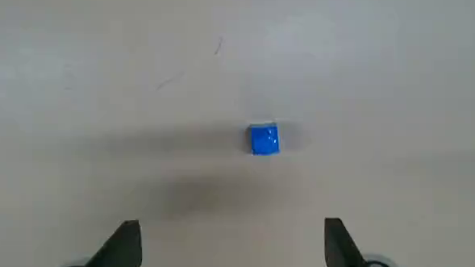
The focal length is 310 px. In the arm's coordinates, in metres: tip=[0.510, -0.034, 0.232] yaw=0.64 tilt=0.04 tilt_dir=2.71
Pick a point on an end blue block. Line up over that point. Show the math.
End blue block: pixel (264, 134)
Where the gripper would land: (250, 142)
Offset right in the picture ≈ 0.017 m
Offset up in the picture ≈ 0.013 m
Picture right, in the arm's axes = (cos(yaw), sin(yaw)) = (cos(0.64), sin(0.64)) = (0.802, 0.597)
Picture up, in the arm's axes = (-sin(yaw), cos(yaw)) = (-0.597, 0.802)
Move = offset right × picture right + offset up × picture up = 0.017 × (0.802, 0.597) + 0.013 × (-0.597, 0.802) = (0.006, 0.021) m
Target = tip + move = (0.510, -0.034) + (0.006, 0.021) = (0.516, -0.013) m
Length of the move = √(0.006² + 0.021²) = 0.022 m
Lined up already (within 0.02 m)? 0.022 ≥ 0.02, so no
